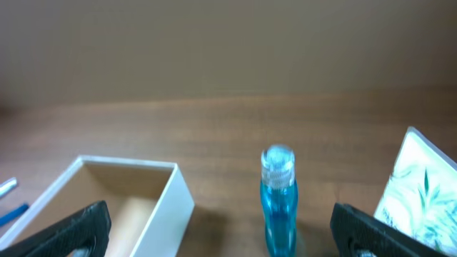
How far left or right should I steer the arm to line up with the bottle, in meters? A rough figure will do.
0.05 metres to the right
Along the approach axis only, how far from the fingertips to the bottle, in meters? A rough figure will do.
about 0.10 metres
